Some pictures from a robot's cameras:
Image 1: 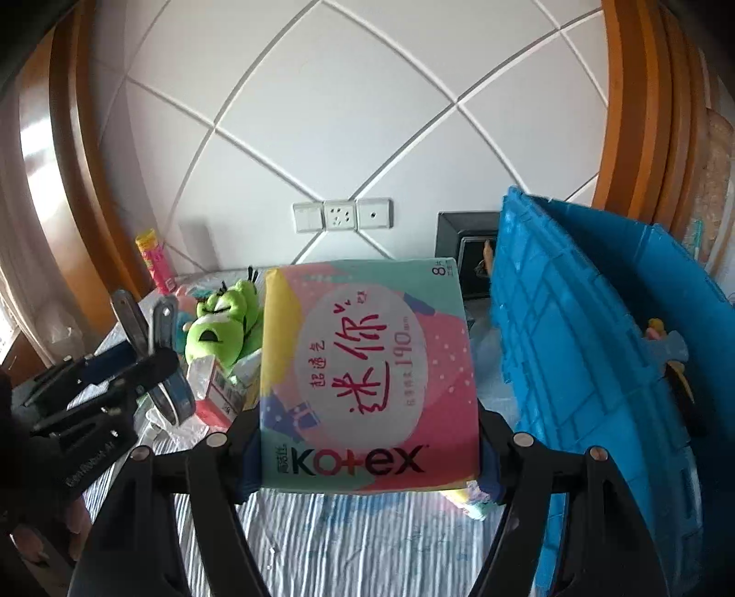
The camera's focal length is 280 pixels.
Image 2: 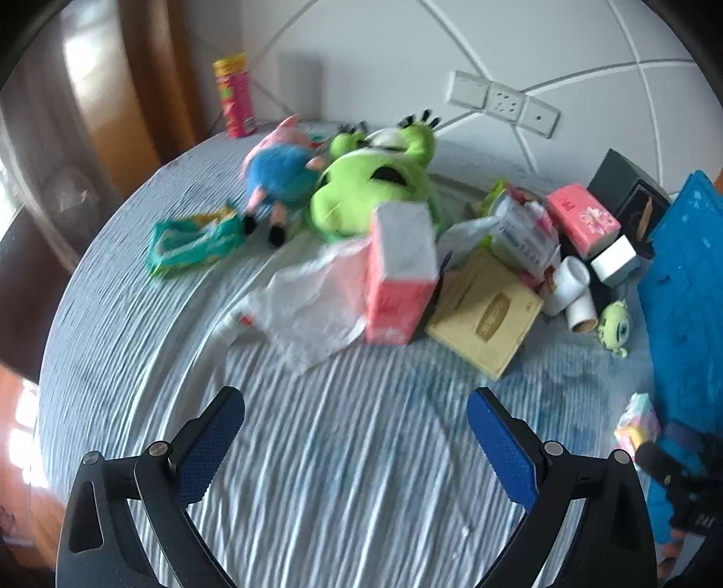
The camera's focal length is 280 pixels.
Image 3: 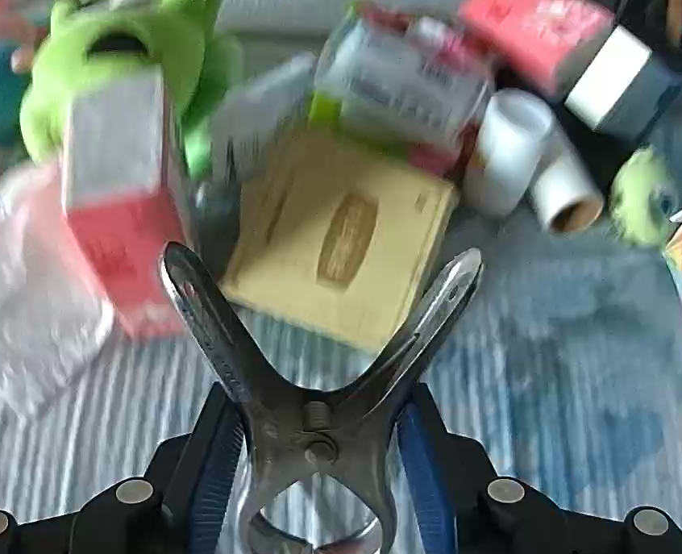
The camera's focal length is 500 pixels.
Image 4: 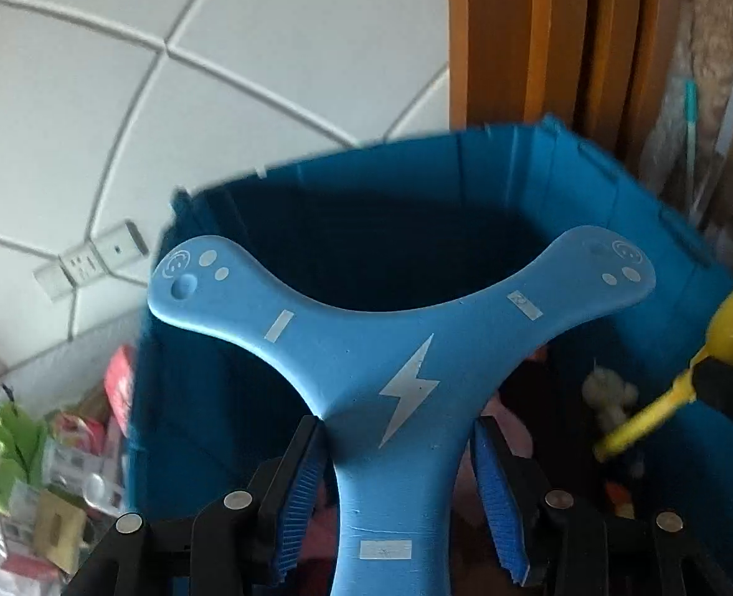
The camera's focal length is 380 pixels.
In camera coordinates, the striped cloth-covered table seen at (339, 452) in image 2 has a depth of 23.0 cm.
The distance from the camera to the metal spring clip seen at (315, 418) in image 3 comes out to 10.8 cm.
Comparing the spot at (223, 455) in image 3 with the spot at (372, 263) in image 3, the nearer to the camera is the spot at (223, 455) in image 3.
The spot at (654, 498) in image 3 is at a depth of 22.9 cm.
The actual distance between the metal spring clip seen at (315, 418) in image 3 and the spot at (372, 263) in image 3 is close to 16.0 cm.
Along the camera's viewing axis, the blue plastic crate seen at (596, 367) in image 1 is 16.8 cm out.
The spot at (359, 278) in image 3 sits 26.0 cm from the camera.
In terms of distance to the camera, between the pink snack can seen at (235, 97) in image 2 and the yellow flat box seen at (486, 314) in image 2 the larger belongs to the pink snack can.
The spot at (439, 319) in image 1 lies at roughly 9.2 cm from the camera.
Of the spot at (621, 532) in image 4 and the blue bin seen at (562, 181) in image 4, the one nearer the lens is the spot at (621, 532) in image 4.
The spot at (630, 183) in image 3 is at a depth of 30.7 cm.
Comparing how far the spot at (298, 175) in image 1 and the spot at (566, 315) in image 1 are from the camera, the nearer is the spot at (566, 315) in image 1.
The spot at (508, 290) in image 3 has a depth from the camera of 30.2 cm.
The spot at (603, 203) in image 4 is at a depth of 29.9 cm.
